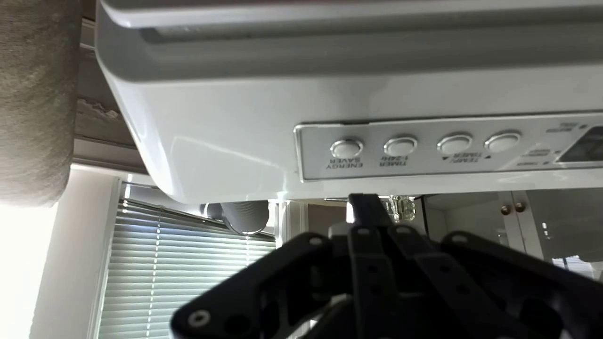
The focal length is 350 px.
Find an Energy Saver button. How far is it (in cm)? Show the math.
Location: (346, 149)
Edge pixels: (330, 149), (362, 149)
Apparent size = 362 - 330 = 32 px
True size ≈ 1.6 cm
Depth = focal length · true size / apparent size = 350 · 1.6 / 32 = 17.5 cm
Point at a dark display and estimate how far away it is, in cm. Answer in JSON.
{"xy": [583, 147], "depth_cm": 17.3}
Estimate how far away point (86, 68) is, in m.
1.101
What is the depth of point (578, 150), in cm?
17.4
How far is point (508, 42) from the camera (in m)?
0.132
